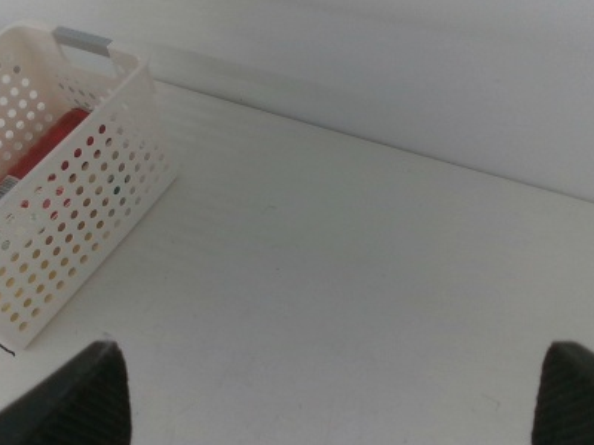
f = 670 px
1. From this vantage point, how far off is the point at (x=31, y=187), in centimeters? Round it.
51
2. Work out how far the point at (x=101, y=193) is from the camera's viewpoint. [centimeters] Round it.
60
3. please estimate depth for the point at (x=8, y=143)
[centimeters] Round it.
70
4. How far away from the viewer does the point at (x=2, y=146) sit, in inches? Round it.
27
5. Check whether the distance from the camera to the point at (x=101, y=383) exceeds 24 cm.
Nope.
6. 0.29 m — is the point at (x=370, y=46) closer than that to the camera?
Nope.
